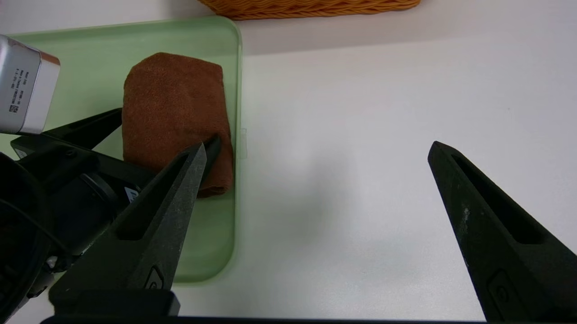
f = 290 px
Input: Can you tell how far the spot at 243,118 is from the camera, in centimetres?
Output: About 28.8 centimetres
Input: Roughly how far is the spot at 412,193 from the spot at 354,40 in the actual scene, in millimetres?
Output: About 168 millimetres
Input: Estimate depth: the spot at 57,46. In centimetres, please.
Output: About 33.1 centimetres
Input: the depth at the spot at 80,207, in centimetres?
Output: About 17.7 centimetres
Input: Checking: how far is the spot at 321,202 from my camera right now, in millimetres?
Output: About 257 millimetres
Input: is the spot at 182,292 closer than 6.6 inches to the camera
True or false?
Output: False
